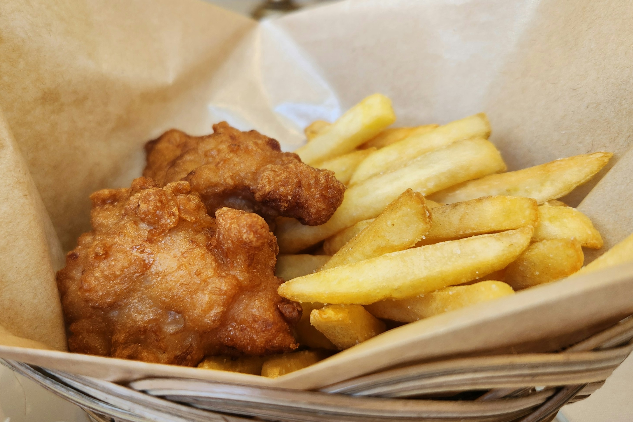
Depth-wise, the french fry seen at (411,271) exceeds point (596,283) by 3.0 centimeters.
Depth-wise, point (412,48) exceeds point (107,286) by 6.8 centimeters.
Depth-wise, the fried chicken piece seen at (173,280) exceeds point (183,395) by 3.1 centimeters.
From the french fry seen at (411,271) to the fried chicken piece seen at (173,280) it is 6.5 centimeters.
